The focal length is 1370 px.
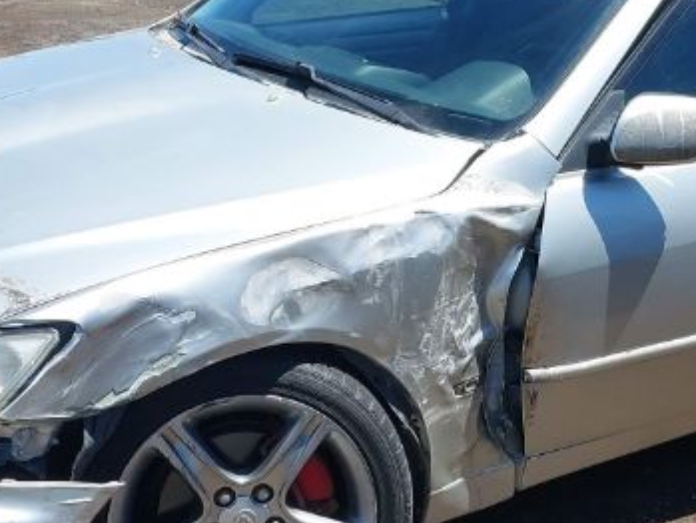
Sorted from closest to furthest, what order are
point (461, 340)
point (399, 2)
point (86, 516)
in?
point (86, 516) → point (461, 340) → point (399, 2)

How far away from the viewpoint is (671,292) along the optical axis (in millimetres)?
3447

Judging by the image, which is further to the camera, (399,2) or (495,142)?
(399,2)

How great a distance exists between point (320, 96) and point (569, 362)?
0.95m

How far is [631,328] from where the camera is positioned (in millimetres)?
3400

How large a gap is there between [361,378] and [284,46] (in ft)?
4.20

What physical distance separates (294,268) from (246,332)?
17 centimetres

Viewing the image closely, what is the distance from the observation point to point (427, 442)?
10.4ft

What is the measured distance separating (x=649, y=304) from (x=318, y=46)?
4.04ft

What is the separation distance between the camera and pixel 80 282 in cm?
273

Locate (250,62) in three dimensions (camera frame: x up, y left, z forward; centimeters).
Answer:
(56, 27, 388)

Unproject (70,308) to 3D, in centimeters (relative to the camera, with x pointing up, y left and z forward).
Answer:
(-9, 53, 267)

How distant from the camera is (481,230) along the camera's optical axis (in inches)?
123

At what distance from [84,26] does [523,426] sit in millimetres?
8669

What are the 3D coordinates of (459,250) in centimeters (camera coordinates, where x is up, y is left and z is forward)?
(2, -25, 311)

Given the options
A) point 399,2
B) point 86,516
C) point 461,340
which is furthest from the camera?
point 399,2

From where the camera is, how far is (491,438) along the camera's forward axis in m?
3.30

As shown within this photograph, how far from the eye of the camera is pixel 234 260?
282 centimetres

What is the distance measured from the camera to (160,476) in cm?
290

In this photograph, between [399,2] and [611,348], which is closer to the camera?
[611,348]

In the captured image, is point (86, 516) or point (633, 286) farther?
point (633, 286)

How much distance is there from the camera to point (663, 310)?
3.44 meters

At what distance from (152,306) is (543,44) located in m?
1.38
